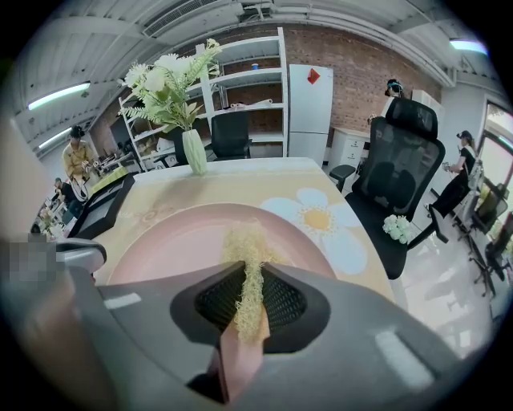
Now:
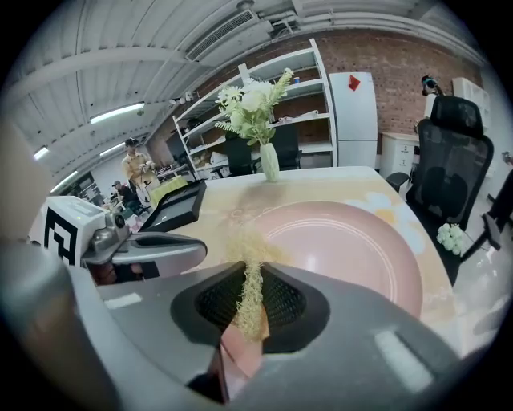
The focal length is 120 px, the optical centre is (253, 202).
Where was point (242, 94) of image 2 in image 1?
[149, 71]
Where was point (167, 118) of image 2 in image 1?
[114, 100]
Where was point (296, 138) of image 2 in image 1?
[246, 126]
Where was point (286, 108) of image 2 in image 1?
[241, 95]
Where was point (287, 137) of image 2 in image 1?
[237, 125]
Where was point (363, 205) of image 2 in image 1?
[292, 205]
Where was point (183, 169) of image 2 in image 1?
[128, 158]
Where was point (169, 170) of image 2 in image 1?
[113, 160]
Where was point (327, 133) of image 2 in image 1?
[280, 124]
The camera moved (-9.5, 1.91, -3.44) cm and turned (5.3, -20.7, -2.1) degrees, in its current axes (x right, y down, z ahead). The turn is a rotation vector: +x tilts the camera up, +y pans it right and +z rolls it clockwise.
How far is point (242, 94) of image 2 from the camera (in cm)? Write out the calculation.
Same point in image 1: (149, 71)
Lens distortion: too large to triangulate
Depth by eye ≈ 20.8 cm
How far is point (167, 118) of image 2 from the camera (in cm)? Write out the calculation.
Same point in image 1: (114, 100)
Lens distortion: too large to triangulate
Depth by eye ≈ 273.9 cm
